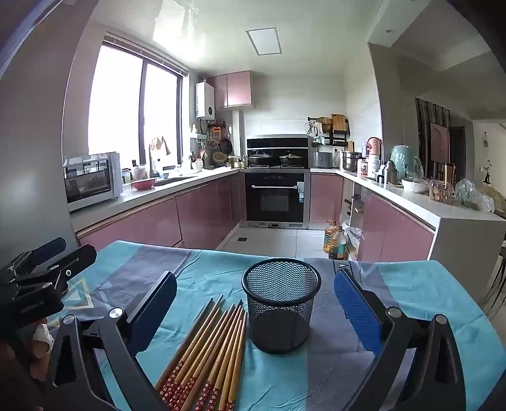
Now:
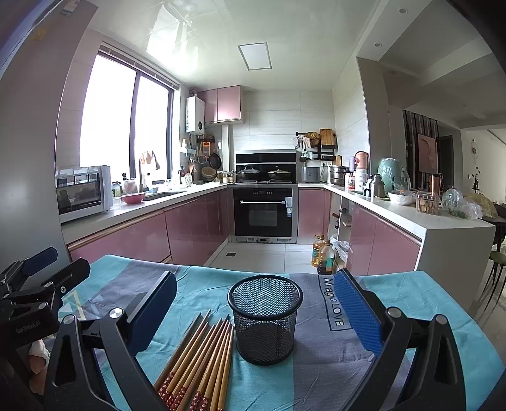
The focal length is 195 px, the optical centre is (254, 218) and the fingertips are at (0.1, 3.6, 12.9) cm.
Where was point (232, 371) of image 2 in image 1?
[244, 360]
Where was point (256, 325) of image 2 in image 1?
[271, 311]
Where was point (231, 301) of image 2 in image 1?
[245, 285]
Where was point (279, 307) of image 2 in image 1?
[292, 294]
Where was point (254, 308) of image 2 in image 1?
[269, 293]
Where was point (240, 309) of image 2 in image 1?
[255, 294]
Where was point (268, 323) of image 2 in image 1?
[283, 309]
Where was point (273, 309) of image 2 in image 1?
[286, 296]
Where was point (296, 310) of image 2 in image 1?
[314, 295]
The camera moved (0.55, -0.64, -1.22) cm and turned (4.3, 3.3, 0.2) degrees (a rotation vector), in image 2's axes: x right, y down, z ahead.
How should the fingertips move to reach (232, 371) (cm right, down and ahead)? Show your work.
In image 1: (244, 360)
Lens distortion: too large to triangulate
Estimated depth ≈ 18.6 cm
Right of the camera ≈ -2.7 cm
Down from the camera ≈ 19.0 cm
From the fingertips = (right, down, depth) - fingertips = (-2.7, 19.0, 18.6) - (0.1, 3.6, 12.9) = (-2.8, 15.4, 5.7) cm
Would closing now pinch that exact spot? no
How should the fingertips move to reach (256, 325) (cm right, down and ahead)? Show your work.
In image 1: (271, 311)
Lens distortion: too large to triangulate
Estimated depth ≈ 18.1 cm
Right of the camera ≈ 0.2 cm
Down from the camera ≈ 11.0 cm
From the fingertips = (right, down, depth) - fingertips = (0.2, 11.0, 18.1) - (0.1, 3.6, 12.9) = (0.1, 7.4, 5.2) cm
Would closing now pinch that exact spot? no
